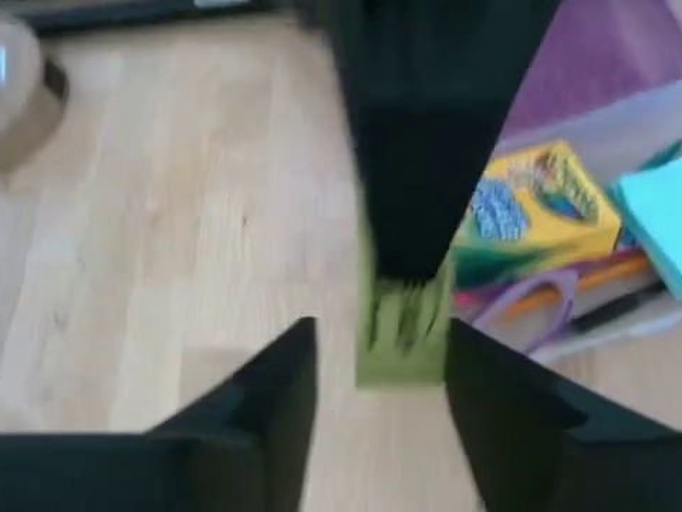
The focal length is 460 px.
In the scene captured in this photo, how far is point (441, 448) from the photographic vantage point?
26.7cm

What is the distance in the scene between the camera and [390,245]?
0.091 metres

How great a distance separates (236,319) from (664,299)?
26.3 centimetres

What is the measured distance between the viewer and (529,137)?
0.295m

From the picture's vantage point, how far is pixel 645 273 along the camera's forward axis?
0.900 feet

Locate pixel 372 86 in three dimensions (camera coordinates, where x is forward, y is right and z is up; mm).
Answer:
(78, 5, 29)

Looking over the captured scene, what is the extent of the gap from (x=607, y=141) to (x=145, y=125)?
0.348 meters

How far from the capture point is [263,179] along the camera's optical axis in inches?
13.59

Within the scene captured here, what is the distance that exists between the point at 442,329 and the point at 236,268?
0.241 meters

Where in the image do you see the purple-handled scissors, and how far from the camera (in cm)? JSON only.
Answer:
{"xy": [523, 305], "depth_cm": 27.9}

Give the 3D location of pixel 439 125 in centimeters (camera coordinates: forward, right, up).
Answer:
(8.0, 1.7, 2.3)

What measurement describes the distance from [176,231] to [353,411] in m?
0.184

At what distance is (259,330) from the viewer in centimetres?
30.8

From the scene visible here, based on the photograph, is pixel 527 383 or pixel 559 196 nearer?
pixel 527 383

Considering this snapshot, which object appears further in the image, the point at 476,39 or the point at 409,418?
the point at 409,418

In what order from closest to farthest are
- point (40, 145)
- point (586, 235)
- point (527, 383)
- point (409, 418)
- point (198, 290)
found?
point (527, 383) < point (586, 235) < point (409, 418) < point (198, 290) < point (40, 145)

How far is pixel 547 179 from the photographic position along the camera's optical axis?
275mm

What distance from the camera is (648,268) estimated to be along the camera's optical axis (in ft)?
0.903
